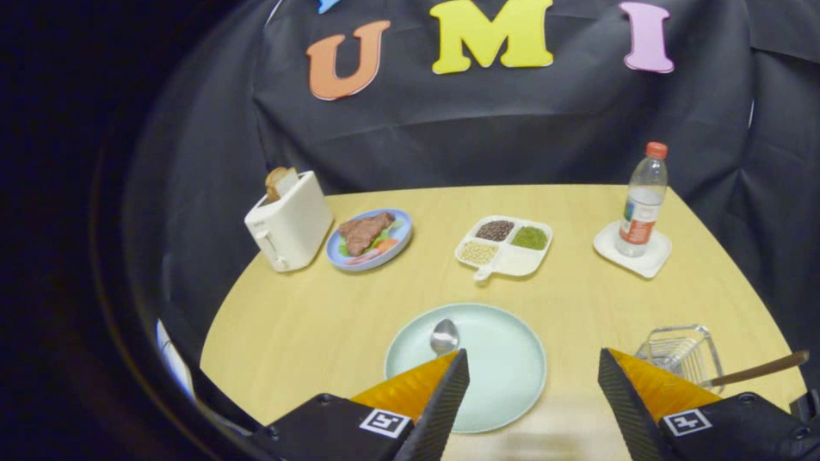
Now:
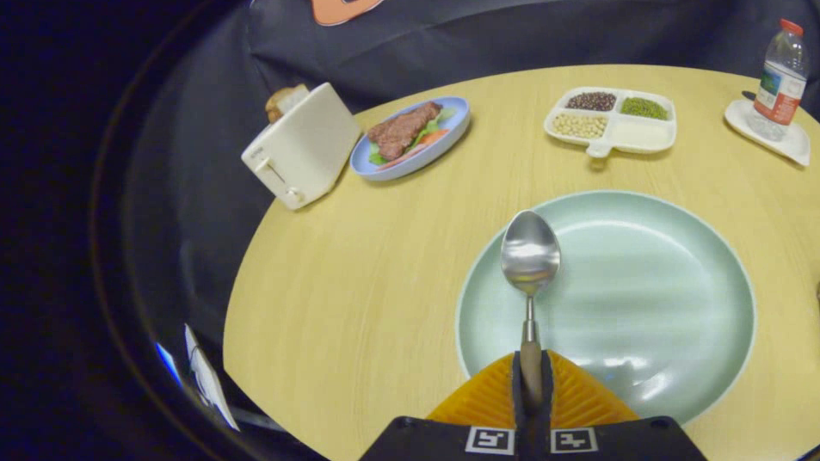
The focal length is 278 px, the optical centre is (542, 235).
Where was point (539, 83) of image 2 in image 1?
[468, 203]
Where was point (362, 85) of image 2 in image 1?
[339, 168]
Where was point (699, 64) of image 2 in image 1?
[616, 174]
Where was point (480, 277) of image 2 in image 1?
[397, 348]
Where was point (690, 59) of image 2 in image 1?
[608, 171]
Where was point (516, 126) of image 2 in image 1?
[440, 244]
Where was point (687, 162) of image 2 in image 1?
[545, 283]
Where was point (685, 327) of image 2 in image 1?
[505, 385]
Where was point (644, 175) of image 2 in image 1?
[509, 293]
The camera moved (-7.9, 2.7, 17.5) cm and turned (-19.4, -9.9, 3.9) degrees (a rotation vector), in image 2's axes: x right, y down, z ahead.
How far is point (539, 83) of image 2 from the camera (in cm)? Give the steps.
In image 1: (468, 203)
Lens distortion: too large to triangulate
Depth ≈ 45.4 cm
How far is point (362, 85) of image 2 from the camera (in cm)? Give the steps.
In image 1: (339, 168)
Lens distortion: too large to triangulate
Depth ≈ 55.0 cm
